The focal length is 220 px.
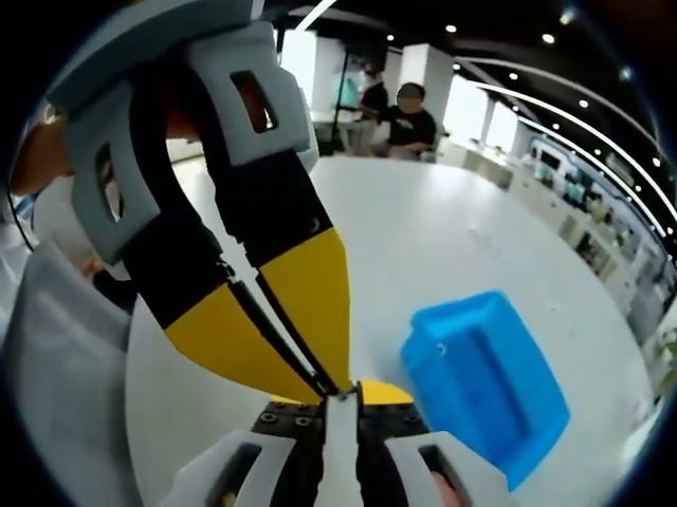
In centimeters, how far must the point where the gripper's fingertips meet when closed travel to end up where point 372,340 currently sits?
8.8

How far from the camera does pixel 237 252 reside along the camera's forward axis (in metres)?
0.278

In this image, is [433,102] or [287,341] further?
[433,102]

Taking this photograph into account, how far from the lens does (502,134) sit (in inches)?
126.86

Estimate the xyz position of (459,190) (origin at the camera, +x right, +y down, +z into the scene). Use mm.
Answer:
(364, -245, 590)

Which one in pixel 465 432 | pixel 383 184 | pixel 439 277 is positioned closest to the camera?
pixel 465 432

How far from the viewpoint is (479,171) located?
232.3 centimetres

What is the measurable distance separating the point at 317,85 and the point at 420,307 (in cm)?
340.9

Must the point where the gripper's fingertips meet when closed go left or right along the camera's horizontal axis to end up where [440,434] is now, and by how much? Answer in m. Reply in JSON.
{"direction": "right", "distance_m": 0.028}

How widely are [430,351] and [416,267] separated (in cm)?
16.1

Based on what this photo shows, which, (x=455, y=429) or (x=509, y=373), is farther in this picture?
(x=509, y=373)

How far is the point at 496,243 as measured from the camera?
1.267 feet

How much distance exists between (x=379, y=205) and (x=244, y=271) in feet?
0.930

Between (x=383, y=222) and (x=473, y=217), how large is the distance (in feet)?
0.864

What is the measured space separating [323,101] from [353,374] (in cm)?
333.8

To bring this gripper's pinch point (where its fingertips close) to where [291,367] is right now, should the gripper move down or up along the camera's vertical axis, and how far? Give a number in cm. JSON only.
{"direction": "up", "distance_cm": 3.6}

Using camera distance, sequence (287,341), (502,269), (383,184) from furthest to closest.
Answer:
(383,184) > (502,269) > (287,341)

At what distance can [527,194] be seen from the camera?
170.3 cm

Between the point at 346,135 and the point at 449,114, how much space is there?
277.8 cm

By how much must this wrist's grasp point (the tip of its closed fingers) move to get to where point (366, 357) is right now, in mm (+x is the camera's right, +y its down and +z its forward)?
(19, 19, 69)

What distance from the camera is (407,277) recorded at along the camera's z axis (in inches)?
11.01

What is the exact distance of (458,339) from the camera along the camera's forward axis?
0.212 metres

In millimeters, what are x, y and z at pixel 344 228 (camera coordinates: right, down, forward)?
(5, -65, 346)

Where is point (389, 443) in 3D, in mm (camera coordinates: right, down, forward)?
(15, 54, 53)

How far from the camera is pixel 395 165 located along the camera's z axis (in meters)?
0.676

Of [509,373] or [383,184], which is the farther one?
[383,184]

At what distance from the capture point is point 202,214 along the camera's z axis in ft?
1.125
